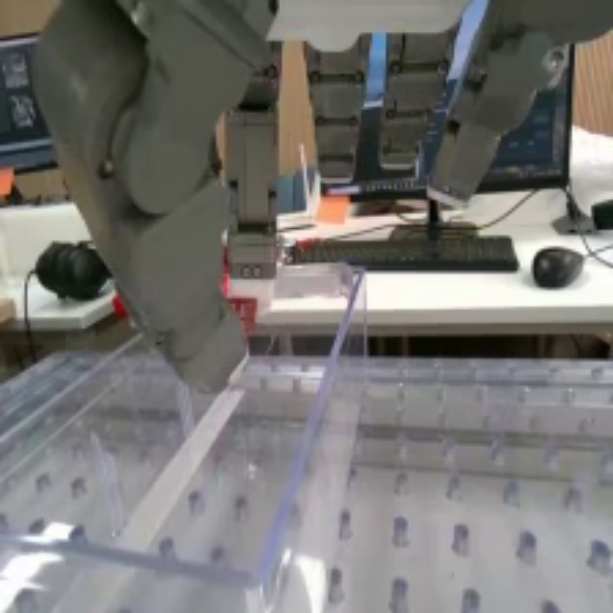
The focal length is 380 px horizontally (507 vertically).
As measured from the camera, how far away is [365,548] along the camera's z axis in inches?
6.03

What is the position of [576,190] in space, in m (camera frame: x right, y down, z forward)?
(0.598, -0.196, 0.838)

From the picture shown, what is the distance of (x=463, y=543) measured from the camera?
150 millimetres

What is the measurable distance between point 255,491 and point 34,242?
1.093 metres

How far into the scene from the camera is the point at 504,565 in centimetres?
14.1

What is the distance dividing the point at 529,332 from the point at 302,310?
1.386ft

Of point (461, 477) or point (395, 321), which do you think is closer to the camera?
point (461, 477)

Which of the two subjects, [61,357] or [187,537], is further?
[61,357]

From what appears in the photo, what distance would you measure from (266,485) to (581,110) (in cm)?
249.2

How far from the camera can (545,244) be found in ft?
2.526

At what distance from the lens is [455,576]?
0.139 meters

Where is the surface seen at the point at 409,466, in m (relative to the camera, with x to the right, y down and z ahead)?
(0.050, 0.062, 0.190)

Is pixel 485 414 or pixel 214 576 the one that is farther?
pixel 485 414

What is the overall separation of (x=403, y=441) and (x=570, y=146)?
0.791 meters

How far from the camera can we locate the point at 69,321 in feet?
2.333

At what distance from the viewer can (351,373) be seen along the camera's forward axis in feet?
0.599

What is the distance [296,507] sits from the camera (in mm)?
91
